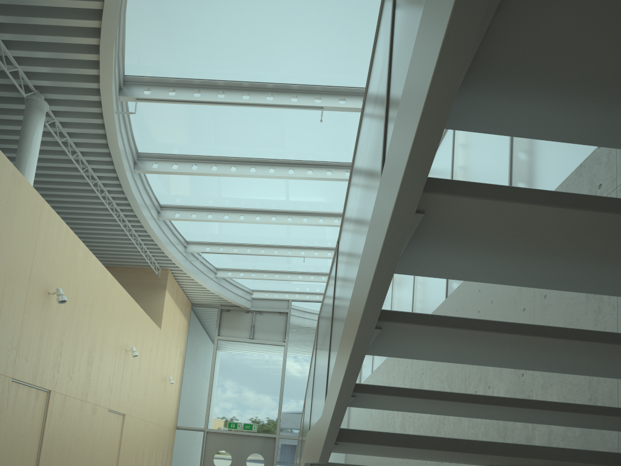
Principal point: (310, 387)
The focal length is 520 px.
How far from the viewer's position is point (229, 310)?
14.8 metres

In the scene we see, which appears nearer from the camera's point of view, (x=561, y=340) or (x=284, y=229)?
(x=561, y=340)

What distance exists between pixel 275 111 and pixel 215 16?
161 cm

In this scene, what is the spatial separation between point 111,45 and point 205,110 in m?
1.90

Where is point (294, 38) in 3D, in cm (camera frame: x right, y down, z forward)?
(-18, -381, 563)

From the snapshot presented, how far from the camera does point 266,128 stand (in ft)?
23.7

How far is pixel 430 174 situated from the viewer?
7517mm

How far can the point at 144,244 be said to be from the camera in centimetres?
1030

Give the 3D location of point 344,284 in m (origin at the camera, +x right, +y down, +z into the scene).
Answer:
(0.15, -0.46, 2.29)

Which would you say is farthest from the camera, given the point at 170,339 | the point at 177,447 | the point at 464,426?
the point at 177,447

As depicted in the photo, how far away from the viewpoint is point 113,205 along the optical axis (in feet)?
27.9

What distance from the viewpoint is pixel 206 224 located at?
1044 cm

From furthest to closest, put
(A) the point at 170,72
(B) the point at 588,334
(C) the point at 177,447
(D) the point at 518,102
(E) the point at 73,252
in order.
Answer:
(C) the point at 177,447 → (E) the point at 73,252 → (A) the point at 170,72 → (B) the point at 588,334 → (D) the point at 518,102

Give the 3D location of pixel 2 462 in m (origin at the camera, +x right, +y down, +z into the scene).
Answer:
(-3.30, 0.80, 5.52)

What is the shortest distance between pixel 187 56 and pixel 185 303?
8325 millimetres

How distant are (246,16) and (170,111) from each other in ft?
6.44

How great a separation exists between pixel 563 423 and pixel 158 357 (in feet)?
33.5

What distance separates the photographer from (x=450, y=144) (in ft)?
21.7

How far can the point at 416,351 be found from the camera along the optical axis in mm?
1945

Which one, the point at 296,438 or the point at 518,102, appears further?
the point at 296,438

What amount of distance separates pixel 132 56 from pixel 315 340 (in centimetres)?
413

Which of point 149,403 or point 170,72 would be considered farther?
point 149,403

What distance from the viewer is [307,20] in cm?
539
